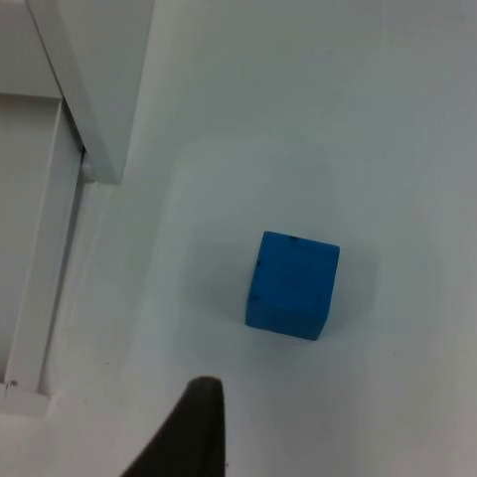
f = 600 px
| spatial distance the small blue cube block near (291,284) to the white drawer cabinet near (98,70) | 18.2 cm. |
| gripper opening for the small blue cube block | 5.0 cm. |
